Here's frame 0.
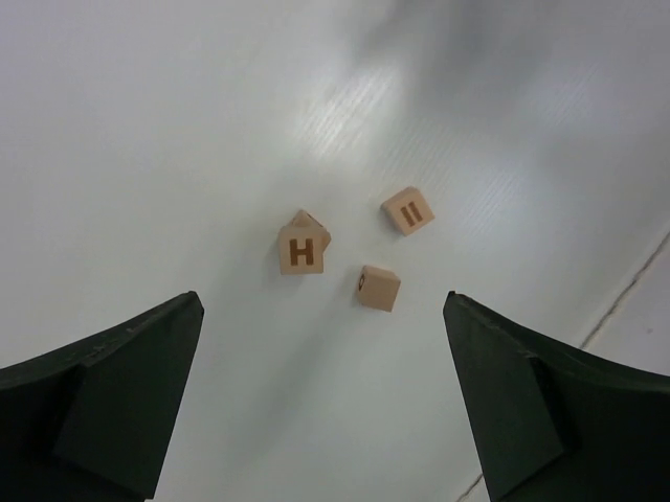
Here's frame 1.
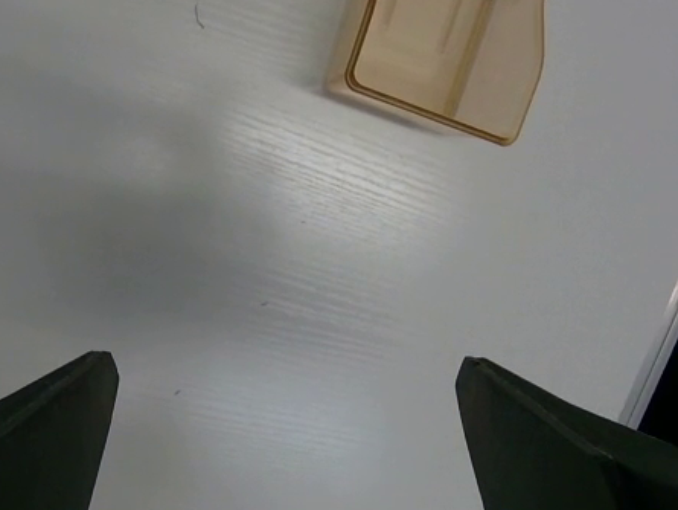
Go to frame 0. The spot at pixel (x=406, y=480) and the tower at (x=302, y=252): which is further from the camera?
The spot at pixel (x=406, y=480).
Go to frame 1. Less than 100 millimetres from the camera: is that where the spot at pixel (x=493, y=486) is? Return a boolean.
False
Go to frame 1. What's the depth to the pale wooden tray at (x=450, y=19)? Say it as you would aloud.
Three hundred thirteen millimetres.
